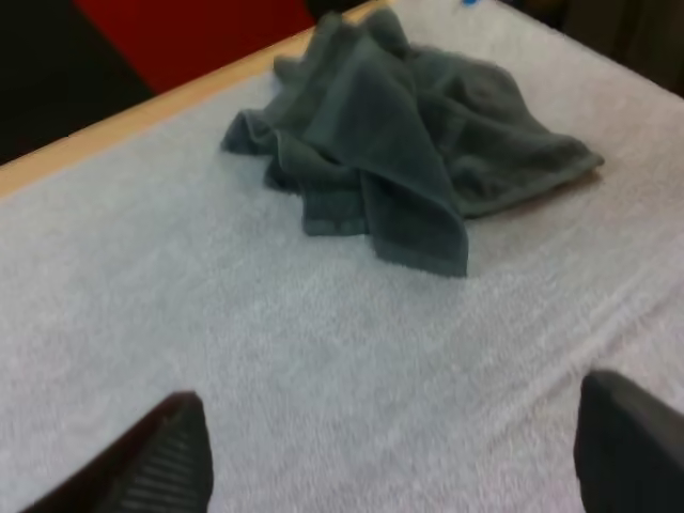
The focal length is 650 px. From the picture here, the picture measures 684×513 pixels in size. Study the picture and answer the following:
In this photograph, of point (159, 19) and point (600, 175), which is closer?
point (600, 175)

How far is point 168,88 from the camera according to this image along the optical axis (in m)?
1.008

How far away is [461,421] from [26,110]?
2.448 feet

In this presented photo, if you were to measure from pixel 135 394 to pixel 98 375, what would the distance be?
3.3cm

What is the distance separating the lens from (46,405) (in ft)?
1.476

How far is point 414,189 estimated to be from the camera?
0.526 meters

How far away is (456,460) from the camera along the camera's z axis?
0.425 metres

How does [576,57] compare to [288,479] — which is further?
[576,57]

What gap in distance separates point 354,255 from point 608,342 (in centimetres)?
20.4

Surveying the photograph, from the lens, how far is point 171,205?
566 millimetres

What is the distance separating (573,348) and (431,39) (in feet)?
1.316

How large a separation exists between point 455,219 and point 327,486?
0.226 metres

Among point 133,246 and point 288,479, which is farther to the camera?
point 133,246

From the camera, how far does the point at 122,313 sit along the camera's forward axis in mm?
497

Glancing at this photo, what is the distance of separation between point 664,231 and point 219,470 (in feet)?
1.319

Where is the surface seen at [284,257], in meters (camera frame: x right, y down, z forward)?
(-0.058, -0.009, 0.530)

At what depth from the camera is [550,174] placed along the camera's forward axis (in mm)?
577

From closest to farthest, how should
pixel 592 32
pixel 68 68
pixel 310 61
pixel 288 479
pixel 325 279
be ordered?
pixel 288 479
pixel 325 279
pixel 310 61
pixel 68 68
pixel 592 32

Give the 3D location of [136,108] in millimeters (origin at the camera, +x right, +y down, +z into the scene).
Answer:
(-218, -159, 651)

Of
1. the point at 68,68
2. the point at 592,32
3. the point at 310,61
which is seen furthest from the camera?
the point at 592,32

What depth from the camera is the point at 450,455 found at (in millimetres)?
427

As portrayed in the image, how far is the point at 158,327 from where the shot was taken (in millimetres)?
489

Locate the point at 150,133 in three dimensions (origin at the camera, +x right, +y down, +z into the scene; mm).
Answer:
(-196, -129, 625)
